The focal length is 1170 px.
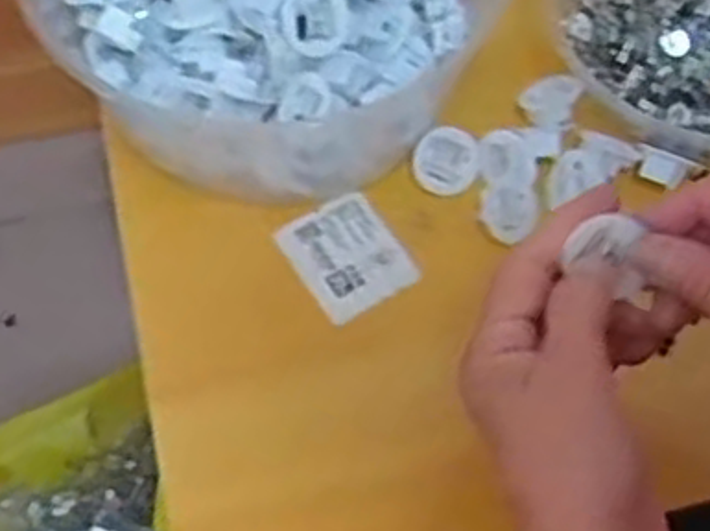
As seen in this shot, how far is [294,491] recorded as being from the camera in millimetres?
486

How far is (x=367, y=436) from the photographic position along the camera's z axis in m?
0.49

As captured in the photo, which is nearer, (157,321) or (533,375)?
(533,375)

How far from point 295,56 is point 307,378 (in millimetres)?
149

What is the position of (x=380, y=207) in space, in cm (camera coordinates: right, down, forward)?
(1.3, -2.9, 57.3)

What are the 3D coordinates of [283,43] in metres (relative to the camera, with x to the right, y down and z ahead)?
(-0.033, -0.102, 0.534)

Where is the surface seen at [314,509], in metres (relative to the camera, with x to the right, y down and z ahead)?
(-0.017, 0.100, 0.485)

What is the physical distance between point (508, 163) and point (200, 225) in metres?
0.15

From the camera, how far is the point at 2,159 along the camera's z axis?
1170mm

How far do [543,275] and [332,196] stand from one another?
17.5 cm

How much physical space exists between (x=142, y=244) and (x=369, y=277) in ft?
0.37

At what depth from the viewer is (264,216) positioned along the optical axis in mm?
572

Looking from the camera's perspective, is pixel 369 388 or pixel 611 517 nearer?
pixel 611 517

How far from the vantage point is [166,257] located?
22.07 inches

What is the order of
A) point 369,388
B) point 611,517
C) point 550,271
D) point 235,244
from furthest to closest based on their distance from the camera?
1. point 235,244
2. point 369,388
3. point 550,271
4. point 611,517

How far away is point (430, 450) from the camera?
49.5 cm

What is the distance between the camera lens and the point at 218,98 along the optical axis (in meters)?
0.54

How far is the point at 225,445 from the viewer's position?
492 millimetres

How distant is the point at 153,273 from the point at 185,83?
0.295ft

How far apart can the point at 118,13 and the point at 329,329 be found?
17.7cm

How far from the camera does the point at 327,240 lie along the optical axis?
565 mm

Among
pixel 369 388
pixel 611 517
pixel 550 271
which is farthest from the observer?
pixel 369 388

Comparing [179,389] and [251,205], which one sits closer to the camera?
[179,389]
